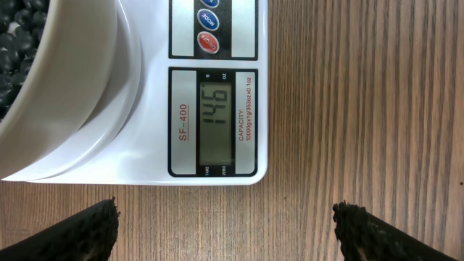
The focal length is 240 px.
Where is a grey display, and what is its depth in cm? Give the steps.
Position in the image: (214, 93)
Endpoints: (215, 83), (215, 164)
Apparent size = 164 - 83 = 81 px
Physical size ≈ 5.1 cm
Depth = focal length · physical size / apparent size = 240 · 5.1 / 81 = 15.1 cm
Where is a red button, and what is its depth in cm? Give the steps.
Position in the image: (208, 43)
Endpoints: (199, 33), (217, 52)
Apparent size = √((217 - 199)² + (52 - 33)²) = 26 px
Physical size ≈ 1.6 cm
Depth = focal length · physical size / apparent size = 240 · 1.6 / 26 = 14.8 cm
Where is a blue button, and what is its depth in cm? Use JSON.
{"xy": [208, 20], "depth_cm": 14.8}
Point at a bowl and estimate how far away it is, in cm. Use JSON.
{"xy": [54, 104], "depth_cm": 7.9}
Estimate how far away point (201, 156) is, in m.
0.147
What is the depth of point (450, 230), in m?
0.163
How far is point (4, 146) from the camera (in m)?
0.069
